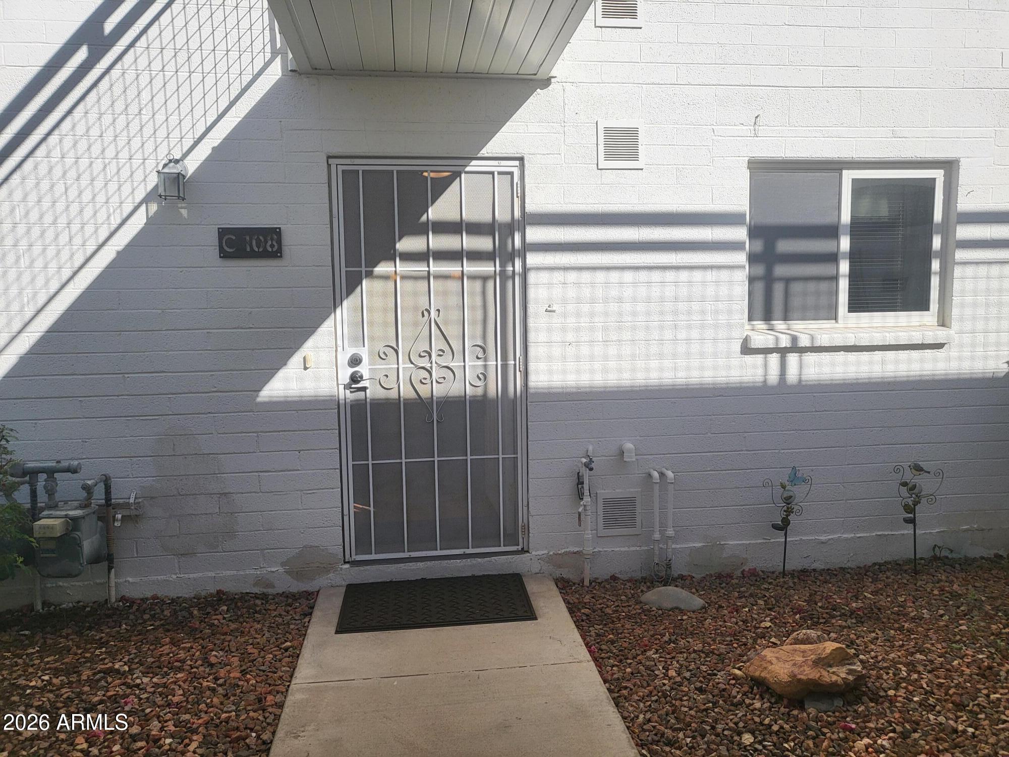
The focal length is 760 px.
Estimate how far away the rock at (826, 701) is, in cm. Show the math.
Endpoints: (804, 701), (843, 703)
True size ~ 15.2 cm
Size in the image = sqrt((843 - 804)**2 + (703 - 701)**2) = 39 px
Distance = focal length * true size / size in the image = 760 * 15.2 / 39 = 296.2 cm
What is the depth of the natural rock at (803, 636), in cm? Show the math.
Endpoints: (785, 641), (828, 640)
True size ~ 18.5 cm
Size in the image = sqrt((828 - 785)**2 + (641 - 640)**2) = 43 px
Distance = focal length * true size / size in the image = 760 * 18.5 / 43 = 327.0 cm
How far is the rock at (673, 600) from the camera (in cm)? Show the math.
Endpoints: (640, 598), (704, 602)
True size ~ 31.9 cm
Size in the image = sqrt((704 - 640)**2 + (602 - 598)**2) = 64 px
Distance = focal length * true size / size in the image = 760 * 31.9 / 64 = 378.8 cm
